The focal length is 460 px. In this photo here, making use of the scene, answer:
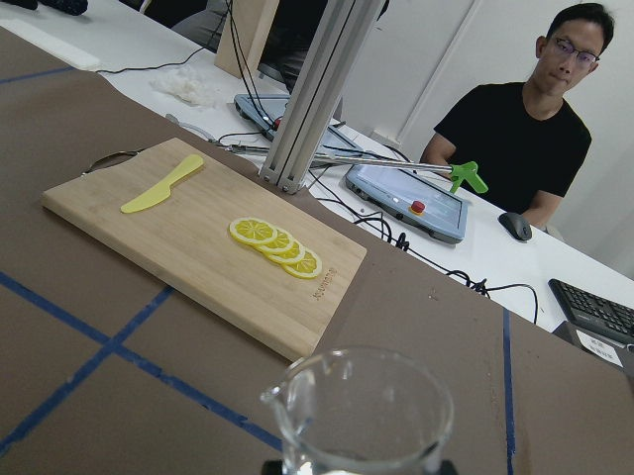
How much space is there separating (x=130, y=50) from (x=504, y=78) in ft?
6.043

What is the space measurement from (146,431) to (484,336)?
45.9cm

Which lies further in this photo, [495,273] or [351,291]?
[495,273]

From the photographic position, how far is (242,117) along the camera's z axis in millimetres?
1115

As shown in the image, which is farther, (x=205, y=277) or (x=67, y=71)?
(x=67, y=71)

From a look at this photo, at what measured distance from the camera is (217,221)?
564 mm

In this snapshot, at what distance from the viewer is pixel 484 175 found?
1.612m

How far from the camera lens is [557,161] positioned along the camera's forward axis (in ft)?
5.029

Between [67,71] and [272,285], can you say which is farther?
[67,71]

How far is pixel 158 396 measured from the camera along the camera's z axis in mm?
381

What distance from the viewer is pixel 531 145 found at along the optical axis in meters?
1.542

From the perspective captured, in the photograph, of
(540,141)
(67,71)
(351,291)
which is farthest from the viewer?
(540,141)

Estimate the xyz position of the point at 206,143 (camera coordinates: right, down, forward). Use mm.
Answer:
(-178, -147, 729)

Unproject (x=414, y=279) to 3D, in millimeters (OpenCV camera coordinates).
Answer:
(142, 64, 673)

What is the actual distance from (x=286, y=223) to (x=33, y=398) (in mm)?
356

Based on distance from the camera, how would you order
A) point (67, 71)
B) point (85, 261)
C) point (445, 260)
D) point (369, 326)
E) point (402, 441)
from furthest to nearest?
point (445, 260) > point (67, 71) > point (369, 326) > point (85, 261) > point (402, 441)

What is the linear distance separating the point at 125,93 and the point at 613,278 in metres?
1.338

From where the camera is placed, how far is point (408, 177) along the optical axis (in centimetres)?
116.6

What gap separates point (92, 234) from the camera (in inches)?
19.00

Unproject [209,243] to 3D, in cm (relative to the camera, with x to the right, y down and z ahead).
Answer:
(-12.5, 0.9, 52.6)

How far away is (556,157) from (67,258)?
60.13 inches

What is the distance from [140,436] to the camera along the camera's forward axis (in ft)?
1.148

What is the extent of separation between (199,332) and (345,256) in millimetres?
236
